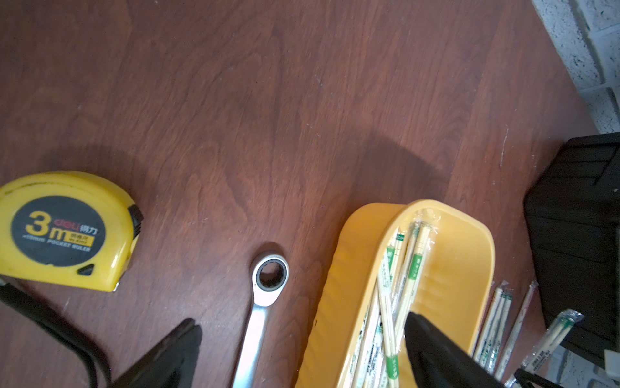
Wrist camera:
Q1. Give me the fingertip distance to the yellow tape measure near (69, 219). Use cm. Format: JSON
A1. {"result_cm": 12.6}

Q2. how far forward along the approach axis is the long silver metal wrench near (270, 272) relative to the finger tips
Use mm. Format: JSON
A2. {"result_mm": 75}

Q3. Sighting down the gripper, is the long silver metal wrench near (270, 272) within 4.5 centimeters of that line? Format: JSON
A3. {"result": false}

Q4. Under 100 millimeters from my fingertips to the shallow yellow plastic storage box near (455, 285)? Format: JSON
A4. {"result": false}

